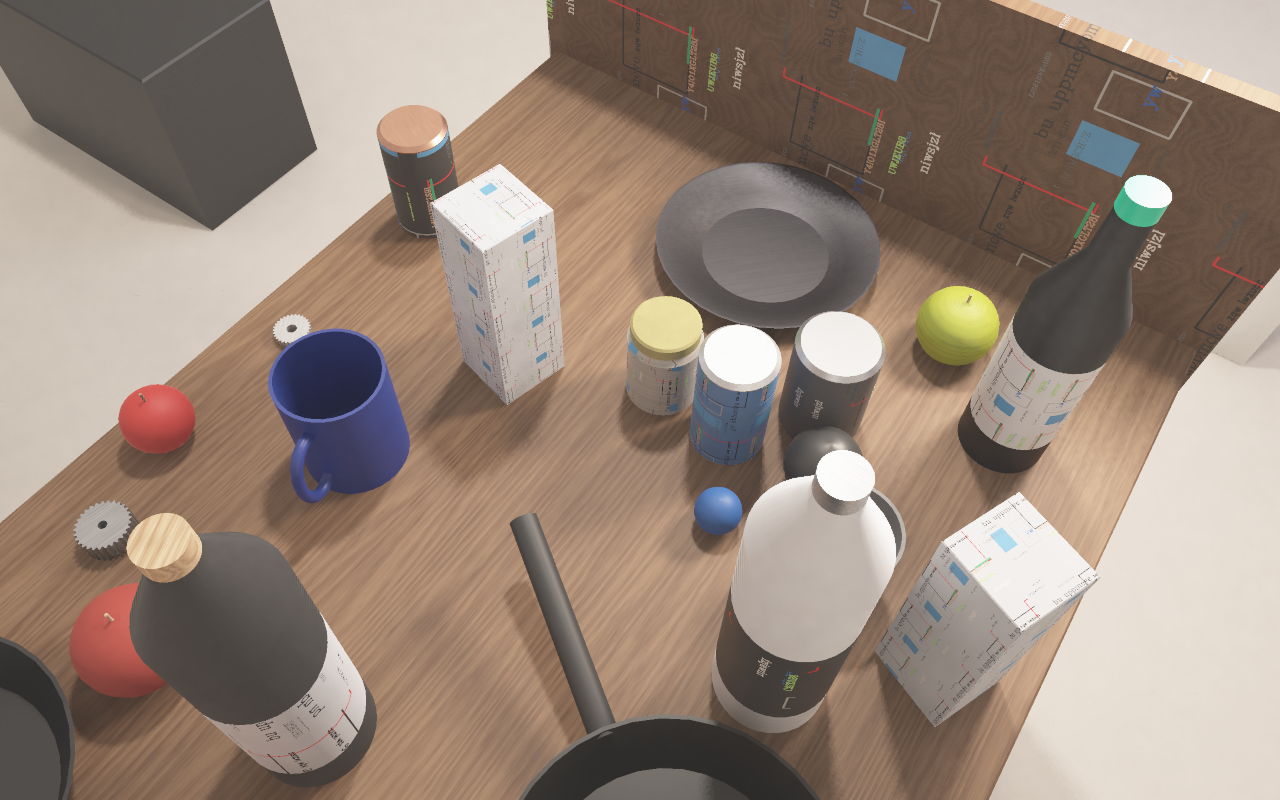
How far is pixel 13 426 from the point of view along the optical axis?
6.080 feet

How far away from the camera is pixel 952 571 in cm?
62.8

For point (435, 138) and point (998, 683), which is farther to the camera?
point (435, 138)

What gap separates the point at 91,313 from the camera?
200.5 centimetres

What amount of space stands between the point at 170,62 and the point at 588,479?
1454mm

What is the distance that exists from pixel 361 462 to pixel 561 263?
0.30m

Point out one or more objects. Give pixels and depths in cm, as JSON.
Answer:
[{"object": "box", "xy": [502, 280], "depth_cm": 77.7}, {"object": "bottle", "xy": [1060, 338], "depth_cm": 72.8}]

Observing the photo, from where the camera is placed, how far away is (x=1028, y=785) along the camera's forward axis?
1.53 meters

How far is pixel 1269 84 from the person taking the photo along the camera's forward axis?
2484 mm

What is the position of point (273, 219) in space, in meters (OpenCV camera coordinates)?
(-0.791, -0.390, 2.159)

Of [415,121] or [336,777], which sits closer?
[336,777]

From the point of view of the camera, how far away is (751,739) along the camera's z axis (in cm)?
70.0

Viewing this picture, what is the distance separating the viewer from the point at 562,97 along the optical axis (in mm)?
1144

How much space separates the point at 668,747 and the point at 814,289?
472mm

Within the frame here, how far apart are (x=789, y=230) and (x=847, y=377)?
0.28 meters

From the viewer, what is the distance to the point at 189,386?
91.1 cm

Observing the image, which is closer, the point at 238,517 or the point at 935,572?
the point at 935,572

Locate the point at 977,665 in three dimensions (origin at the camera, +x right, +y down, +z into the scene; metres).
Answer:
(0.220, 0.173, 0.653)
